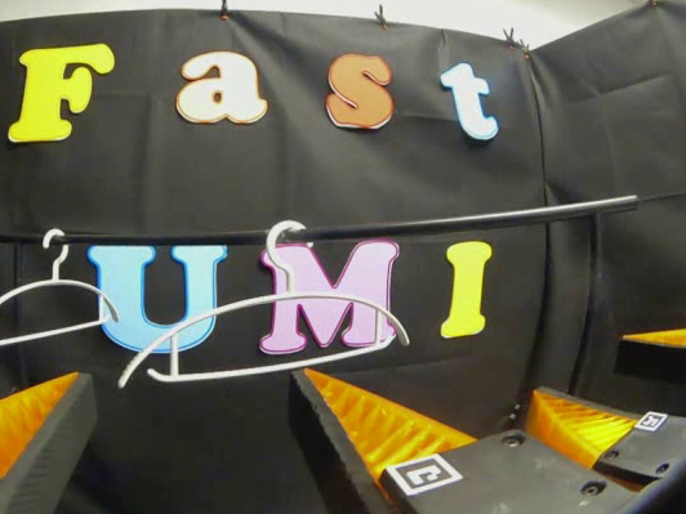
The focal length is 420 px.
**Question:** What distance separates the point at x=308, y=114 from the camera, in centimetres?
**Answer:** 103.3 centimetres

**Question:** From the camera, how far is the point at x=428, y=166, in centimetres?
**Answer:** 112.6 centimetres

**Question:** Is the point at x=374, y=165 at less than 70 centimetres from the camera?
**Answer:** No

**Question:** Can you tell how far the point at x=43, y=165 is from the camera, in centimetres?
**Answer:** 80.4 centimetres

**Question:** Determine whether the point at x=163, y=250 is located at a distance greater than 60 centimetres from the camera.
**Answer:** Yes

